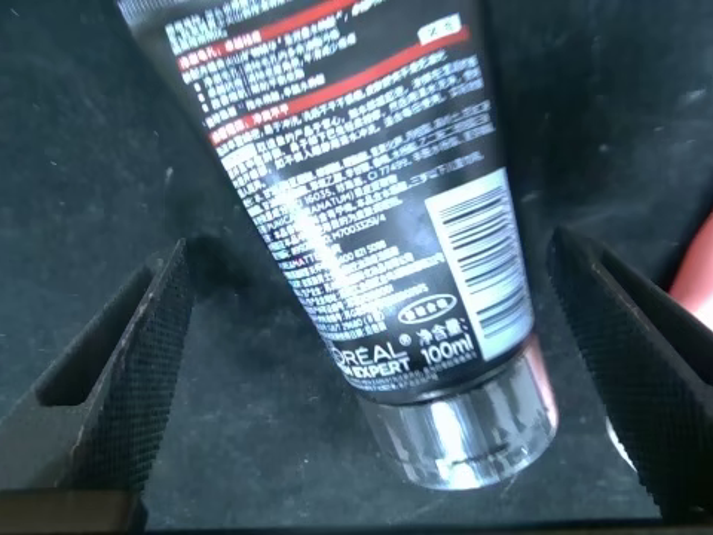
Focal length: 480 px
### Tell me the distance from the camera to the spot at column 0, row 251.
4.7 inches

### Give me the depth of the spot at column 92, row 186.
4.5 inches

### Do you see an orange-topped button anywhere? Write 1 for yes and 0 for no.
0

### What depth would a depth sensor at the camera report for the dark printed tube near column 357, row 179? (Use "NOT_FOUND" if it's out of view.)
3.7 inches

